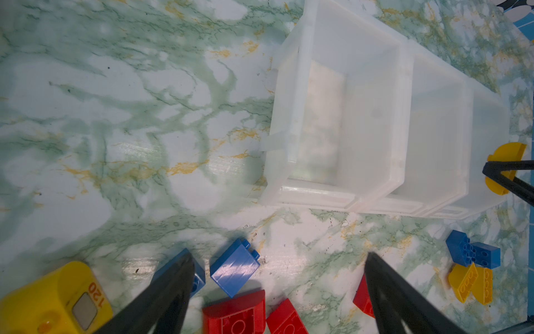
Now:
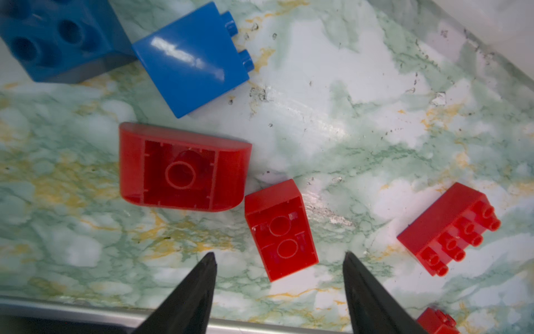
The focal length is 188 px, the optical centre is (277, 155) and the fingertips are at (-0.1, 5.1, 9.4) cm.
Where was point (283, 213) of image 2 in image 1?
[288, 323]
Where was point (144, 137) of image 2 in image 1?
[222, 317]
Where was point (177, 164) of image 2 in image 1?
[236, 322]
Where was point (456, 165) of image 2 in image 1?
[366, 248]
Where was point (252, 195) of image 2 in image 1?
[270, 317]
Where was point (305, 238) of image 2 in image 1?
[303, 330]
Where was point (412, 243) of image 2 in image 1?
[360, 302]
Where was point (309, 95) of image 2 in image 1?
[285, 250]
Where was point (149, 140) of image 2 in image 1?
[224, 317]
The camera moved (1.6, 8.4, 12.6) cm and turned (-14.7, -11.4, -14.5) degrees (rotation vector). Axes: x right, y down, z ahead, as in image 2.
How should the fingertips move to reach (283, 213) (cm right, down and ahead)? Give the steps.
Same point in image 1: (288, 323)
Lens distortion: small, but non-square pixels can throw off triangulation
Depth by eye ≈ 10.7 cm
Right of the camera ≈ 0.3 cm
Down from the camera ≈ 3.1 cm
From the fingertips = (right, down, depth) − fingertips = (0.3, 3.1, 10.7) − (-0.1, 5.1, 9.4) = (0.4, -2.0, 1.3) cm
Between the fingers? no
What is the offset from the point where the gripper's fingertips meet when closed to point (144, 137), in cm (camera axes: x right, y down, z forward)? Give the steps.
Same point in image 1: (222, 317)
Lens distortion: small
Without the rotation = (222, 317) rotated by (14.7, 11.4, 14.5) degrees = (240, 232)
Parallax in x = 240 − 144 = 96 px
Pixels from centre = 240 − 277 = -37 px
Depth = (focal length × move right − pixels from centre × move ahead) ÷ parallax = (188 × 1.6 − (-37) × 12.6) ÷ 96 = (300.8 − (-466.2)) ÷ 96 = 767 ÷ 96 = 8.0 cm
Right of the camera = (x − centre x) × depth ÷ focal length = (144 − 277) × 8.0 ÷ 188 = -5.7 cm
Down from the camera = (y − centre y) × depth ÷ focal length = (137 − 155) × 8.0 ÷ 188 = -0.8 cm
From the fingertips = (right, down, depth) − fingertips = (-5.7, -0.8, 8.0) − (-0.1, 5.1, 9.4) = (-5.6, -5.9, -1.4) cm
Between the fingers? no
